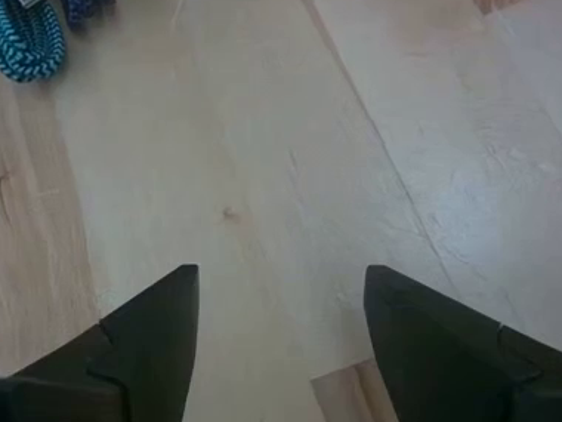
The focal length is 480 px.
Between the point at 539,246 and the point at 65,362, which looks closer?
the point at 65,362

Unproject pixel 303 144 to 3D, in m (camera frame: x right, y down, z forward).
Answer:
(0.006, -0.019, 0.138)

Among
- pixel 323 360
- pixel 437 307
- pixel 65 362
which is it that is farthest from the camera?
pixel 323 360

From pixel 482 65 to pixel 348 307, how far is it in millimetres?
77

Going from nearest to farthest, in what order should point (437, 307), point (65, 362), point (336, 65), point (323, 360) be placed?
point (65, 362), point (437, 307), point (323, 360), point (336, 65)

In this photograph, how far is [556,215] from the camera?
12.4 centimetres

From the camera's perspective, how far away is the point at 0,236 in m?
0.144

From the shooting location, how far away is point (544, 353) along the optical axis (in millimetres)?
70

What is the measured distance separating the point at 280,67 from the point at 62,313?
3.83 inches

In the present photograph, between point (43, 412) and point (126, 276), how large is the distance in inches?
3.95

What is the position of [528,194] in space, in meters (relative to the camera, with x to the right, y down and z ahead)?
(0.062, -0.004, 0.127)

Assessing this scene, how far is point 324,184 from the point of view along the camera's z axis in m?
0.134

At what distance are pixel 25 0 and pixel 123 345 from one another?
137 mm

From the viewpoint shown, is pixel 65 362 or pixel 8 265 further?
pixel 8 265

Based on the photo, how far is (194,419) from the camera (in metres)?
0.122

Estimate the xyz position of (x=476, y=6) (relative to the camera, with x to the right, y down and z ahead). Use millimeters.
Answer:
(57, -60, 145)

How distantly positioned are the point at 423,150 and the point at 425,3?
48 millimetres

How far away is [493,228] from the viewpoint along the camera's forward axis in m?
0.125

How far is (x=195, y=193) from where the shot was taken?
13.9 centimetres

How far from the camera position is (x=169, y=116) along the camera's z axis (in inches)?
5.81

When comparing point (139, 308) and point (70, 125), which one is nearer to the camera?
point (139, 308)

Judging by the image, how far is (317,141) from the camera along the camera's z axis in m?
0.138

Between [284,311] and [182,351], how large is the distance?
4.4 centimetres
